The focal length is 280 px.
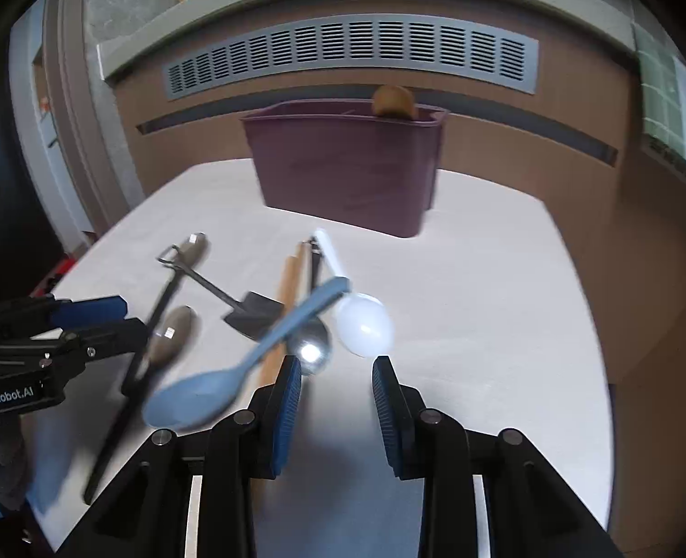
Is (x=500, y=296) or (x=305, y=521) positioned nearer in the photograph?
(x=305, y=521)

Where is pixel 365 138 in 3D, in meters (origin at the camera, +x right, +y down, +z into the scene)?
(0.018, -0.107, 0.194)

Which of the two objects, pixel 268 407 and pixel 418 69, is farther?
pixel 418 69

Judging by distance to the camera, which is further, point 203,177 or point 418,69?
point 203,177

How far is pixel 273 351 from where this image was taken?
161mm

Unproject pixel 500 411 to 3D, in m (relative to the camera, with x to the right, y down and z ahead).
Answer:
(0.090, 0.074, 0.127)

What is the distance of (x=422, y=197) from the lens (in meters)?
0.218

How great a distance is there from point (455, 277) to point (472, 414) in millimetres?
108

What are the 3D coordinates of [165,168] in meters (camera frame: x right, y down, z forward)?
(-0.390, -0.252, 0.496)

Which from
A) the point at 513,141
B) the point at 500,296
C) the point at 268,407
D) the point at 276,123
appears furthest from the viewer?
the point at 513,141

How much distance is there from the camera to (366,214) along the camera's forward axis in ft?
0.805

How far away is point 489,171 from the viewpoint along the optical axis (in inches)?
12.83

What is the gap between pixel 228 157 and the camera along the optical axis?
1.444ft

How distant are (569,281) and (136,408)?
1.184 ft

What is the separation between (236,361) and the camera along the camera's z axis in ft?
0.525

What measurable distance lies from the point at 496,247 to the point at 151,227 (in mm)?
397

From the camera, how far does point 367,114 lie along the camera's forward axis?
0.248 metres

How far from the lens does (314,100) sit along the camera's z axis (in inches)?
10.44

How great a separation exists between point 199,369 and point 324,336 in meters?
0.085

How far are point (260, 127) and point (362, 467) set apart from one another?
27.6 centimetres

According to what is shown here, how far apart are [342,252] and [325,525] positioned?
0.641ft

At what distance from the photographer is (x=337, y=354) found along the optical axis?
16.2cm

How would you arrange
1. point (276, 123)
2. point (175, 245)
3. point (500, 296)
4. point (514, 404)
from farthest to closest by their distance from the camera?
1. point (175, 245)
2. point (276, 123)
3. point (500, 296)
4. point (514, 404)
